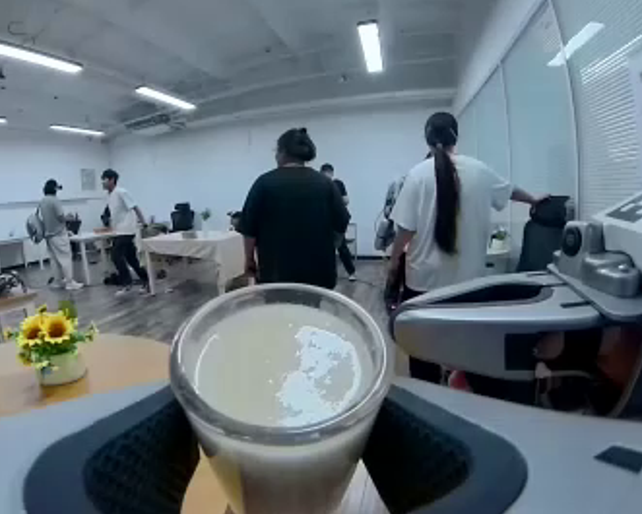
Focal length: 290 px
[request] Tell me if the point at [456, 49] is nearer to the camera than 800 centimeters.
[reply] yes
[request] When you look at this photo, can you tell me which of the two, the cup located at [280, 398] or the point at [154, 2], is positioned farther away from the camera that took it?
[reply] the point at [154, 2]
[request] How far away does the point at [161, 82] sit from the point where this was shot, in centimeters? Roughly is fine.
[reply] approx. 430 centimeters
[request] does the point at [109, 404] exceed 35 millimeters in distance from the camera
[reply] yes
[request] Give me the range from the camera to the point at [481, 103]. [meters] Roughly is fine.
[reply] approx. 2.94 meters
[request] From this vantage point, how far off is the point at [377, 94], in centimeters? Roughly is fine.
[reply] approx. 432 centimeters
